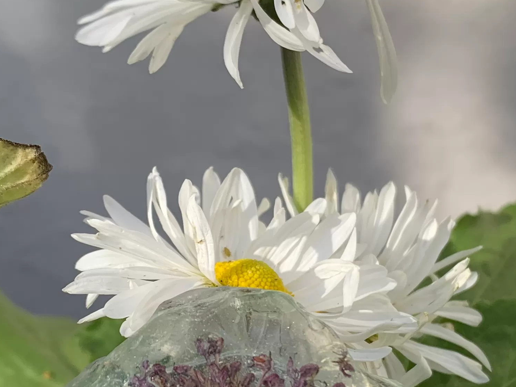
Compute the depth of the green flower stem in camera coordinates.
7.8 inches

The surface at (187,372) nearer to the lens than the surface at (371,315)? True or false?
True

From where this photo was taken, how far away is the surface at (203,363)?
6.0 inches

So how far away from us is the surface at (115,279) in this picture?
6.9 inches

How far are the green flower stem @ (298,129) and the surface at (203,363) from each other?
2.4 inches

